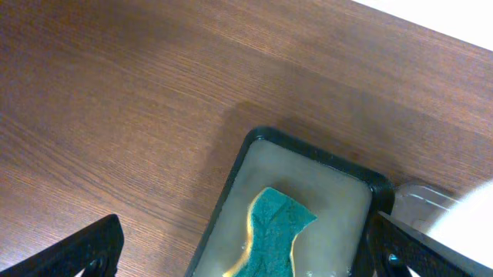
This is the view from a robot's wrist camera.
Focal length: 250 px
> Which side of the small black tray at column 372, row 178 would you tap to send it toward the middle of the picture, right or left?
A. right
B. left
A.
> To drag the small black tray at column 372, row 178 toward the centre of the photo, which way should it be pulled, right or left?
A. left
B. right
A.
